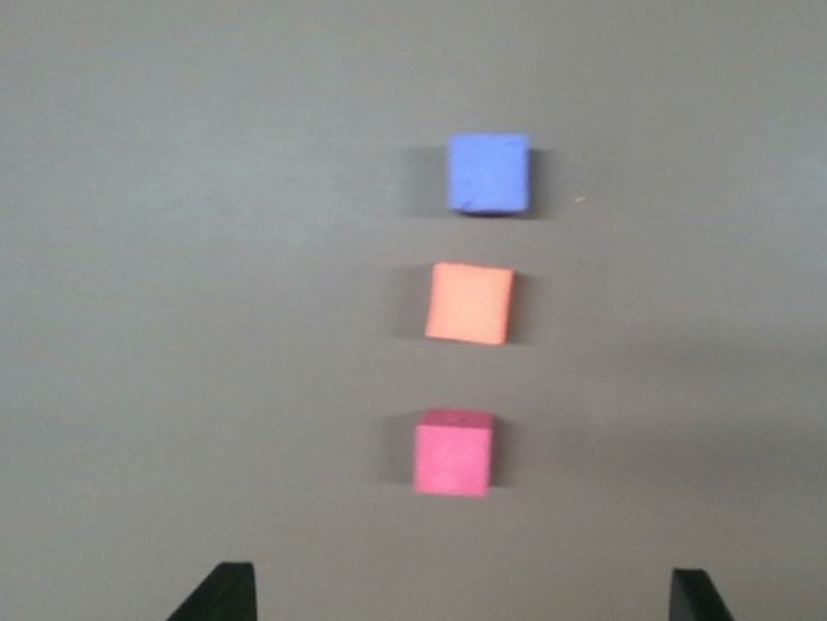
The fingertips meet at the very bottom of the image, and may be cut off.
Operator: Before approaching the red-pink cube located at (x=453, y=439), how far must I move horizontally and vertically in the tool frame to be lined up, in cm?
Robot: Move 3.7 cm left and 5.5 cm down.
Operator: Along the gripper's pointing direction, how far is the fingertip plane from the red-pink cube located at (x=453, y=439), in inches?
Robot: Looks like 16.5 in.
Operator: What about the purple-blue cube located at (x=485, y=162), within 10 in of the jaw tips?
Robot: no
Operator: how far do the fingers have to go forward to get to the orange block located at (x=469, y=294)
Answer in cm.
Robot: 42.0 cm forward.
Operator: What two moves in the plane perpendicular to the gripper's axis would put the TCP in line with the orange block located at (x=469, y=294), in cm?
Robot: Shift 2.3 cm left and 6.5 cm up.
